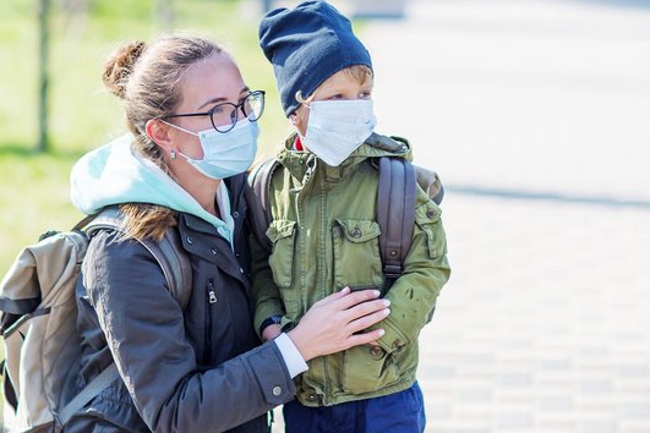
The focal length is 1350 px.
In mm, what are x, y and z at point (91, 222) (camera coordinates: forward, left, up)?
(3097, 536, -13)

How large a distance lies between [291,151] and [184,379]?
2.02ft

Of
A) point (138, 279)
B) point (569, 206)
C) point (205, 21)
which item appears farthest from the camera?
point (205, 21)

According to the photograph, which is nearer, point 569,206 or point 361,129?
point 361,129

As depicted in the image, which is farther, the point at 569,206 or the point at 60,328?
the point at 569,206

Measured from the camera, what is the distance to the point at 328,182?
3187mm

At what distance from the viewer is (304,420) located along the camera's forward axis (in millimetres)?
3266

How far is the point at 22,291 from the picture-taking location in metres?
3.06

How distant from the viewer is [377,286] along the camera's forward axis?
3.13 m

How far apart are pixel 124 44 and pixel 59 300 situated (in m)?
0.62

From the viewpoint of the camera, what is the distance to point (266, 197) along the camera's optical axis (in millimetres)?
3280

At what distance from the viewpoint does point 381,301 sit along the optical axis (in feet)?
9.89

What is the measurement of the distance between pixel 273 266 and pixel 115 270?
0.41 metres

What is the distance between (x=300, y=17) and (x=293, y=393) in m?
0.87

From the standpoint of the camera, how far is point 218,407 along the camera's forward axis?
114 inches

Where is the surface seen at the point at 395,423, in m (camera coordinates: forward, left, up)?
(3.15, -0.17, -0.48)

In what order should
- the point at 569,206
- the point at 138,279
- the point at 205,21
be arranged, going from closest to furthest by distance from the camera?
the point at 138,279 → the point at 569,206 → the point at 205,21

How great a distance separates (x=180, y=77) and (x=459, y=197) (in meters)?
5.62

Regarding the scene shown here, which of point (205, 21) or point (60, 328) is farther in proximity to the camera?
point (205, 21)

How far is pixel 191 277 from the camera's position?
3013mm

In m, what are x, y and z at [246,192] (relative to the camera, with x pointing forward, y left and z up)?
(3.32, 0.19, 0.06)

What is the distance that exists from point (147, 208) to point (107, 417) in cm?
48

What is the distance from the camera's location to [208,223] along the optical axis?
3084 mm
